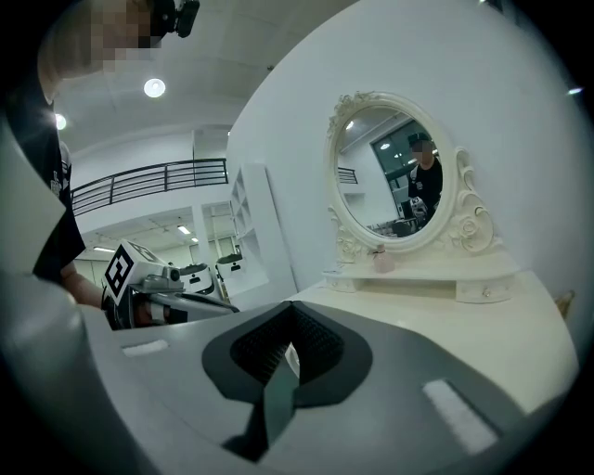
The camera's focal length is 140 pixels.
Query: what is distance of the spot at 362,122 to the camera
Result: 48.4cm
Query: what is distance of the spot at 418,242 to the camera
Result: 40.3cm
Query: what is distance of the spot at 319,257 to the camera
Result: 94.8cm
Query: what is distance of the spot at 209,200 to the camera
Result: 281.8cm
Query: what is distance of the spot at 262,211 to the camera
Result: 126.3cm
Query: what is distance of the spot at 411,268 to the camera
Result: 40.7cm
